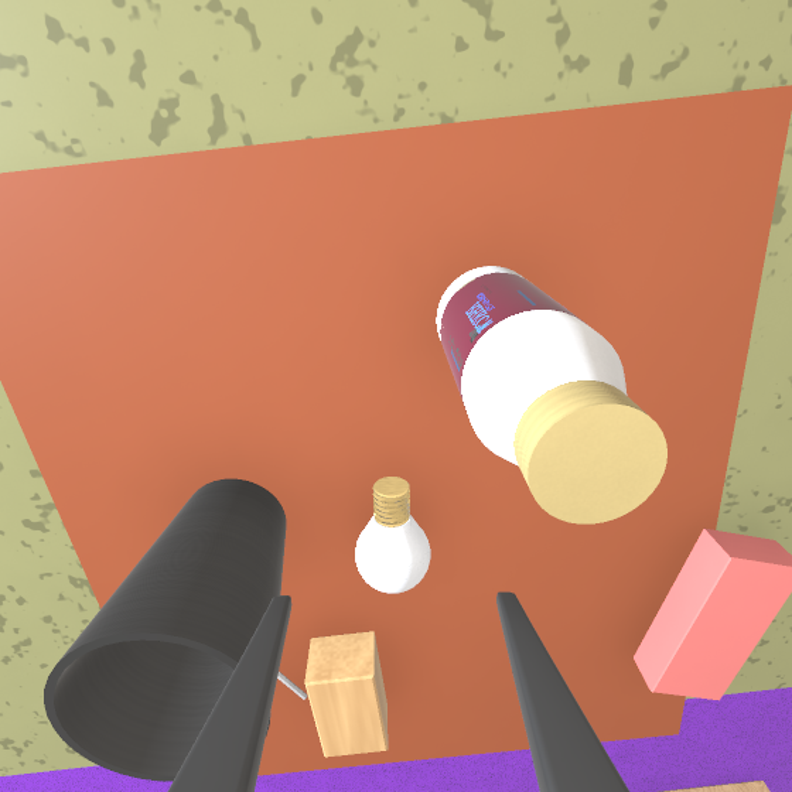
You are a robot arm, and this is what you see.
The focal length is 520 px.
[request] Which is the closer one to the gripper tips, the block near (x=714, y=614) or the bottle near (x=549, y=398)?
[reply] The bottle
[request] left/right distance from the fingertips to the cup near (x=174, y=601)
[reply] Left by 71 millimeters
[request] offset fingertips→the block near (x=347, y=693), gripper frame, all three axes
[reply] Left by 24 millimeters, down by 142 millimeters, forward by 71 millimeters
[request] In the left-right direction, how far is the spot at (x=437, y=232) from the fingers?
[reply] Right by 19 millimeters
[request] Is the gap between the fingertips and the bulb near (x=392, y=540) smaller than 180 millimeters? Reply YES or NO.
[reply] YES
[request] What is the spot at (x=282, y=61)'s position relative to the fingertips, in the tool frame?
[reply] Left by 38 millimeters, up by 141 millimeters, forward by 111 millimeters
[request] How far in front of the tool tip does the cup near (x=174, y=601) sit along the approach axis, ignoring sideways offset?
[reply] About 17 millimeters
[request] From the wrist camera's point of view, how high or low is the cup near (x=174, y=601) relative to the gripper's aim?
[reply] Down by 19 millimeters
